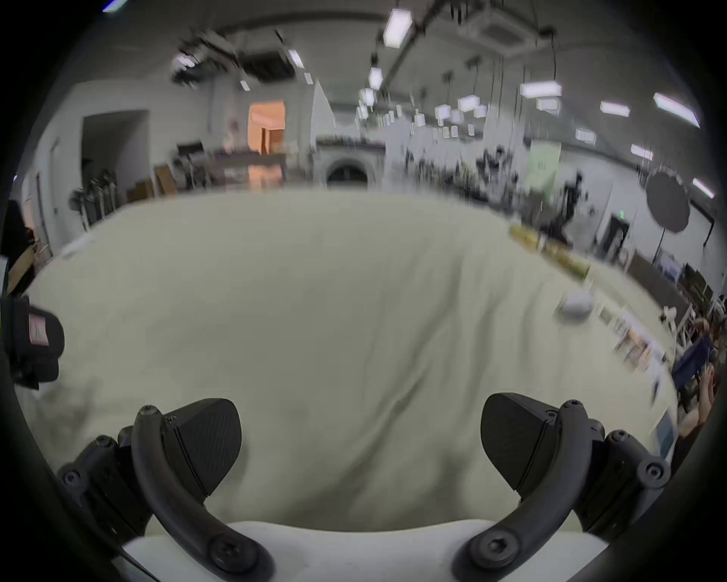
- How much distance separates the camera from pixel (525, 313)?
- 233mm
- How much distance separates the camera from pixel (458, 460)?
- 100mm
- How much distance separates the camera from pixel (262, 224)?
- 388mm
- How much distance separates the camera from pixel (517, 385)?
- 146mm
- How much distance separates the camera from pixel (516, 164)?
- 4866mm
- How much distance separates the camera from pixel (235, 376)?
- 136mm
